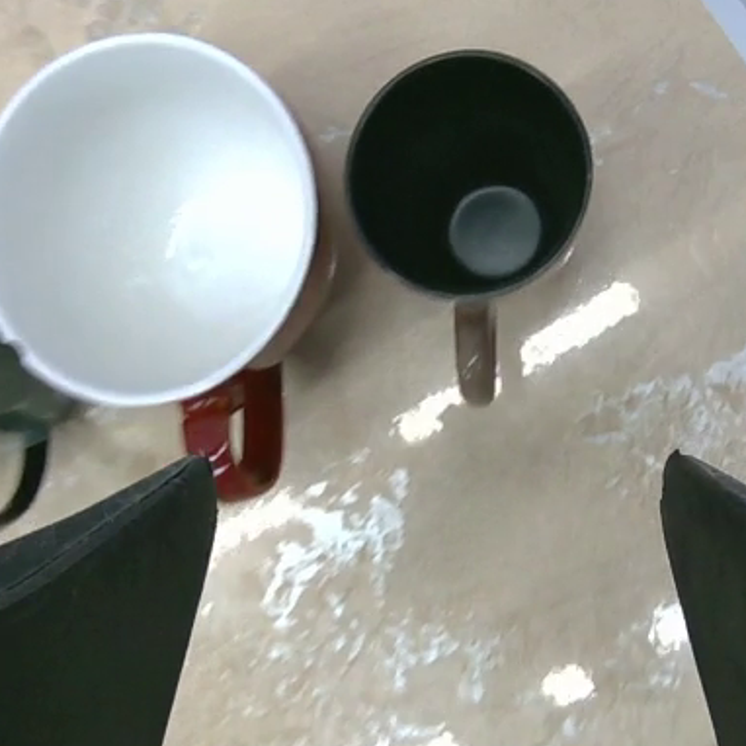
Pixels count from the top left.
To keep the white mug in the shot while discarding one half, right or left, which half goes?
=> Right.
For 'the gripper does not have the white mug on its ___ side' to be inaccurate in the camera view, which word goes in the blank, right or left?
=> Left.
